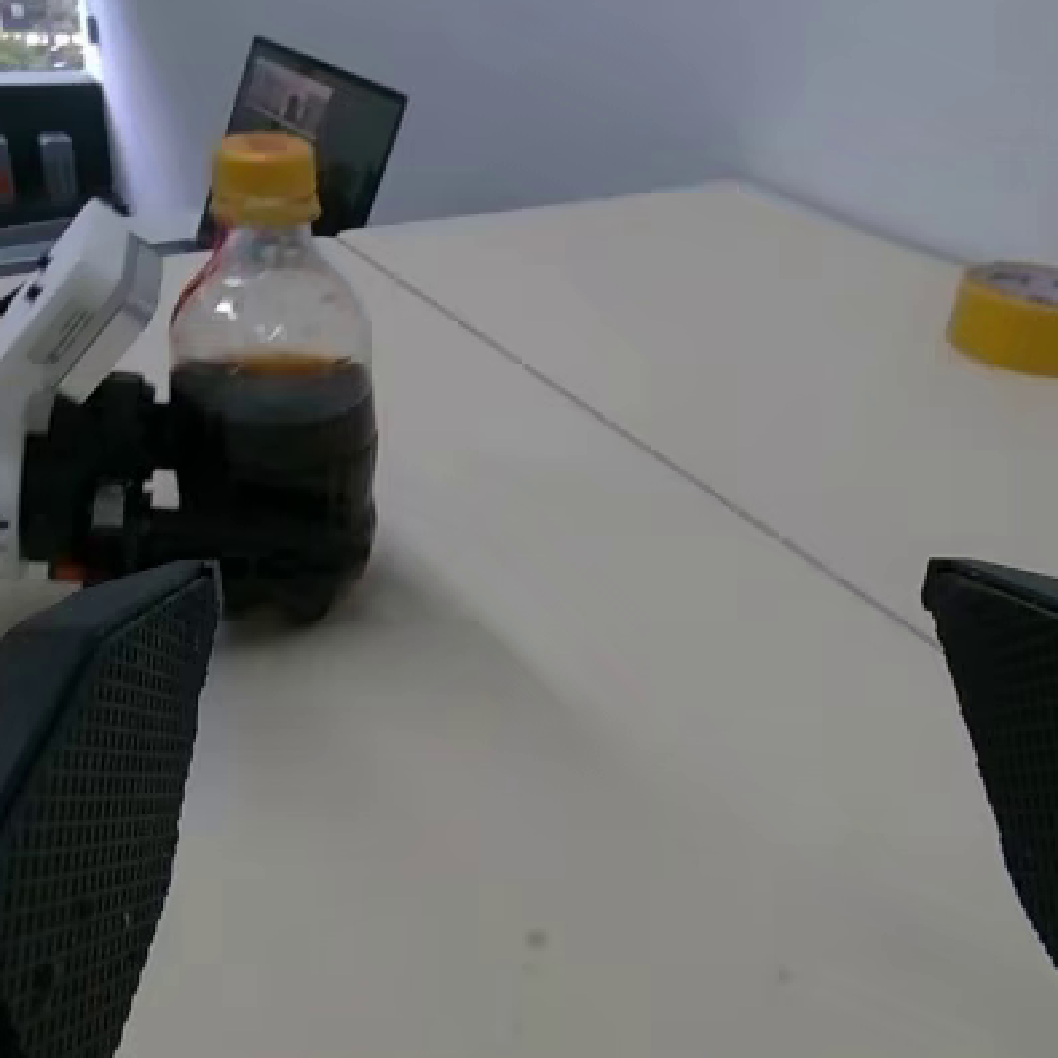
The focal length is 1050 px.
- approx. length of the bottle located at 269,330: 14.8 centimeters
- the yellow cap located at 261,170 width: 2.9 centimeters
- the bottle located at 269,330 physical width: 6.1 centimeters
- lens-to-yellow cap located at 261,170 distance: 29.6 centimeters
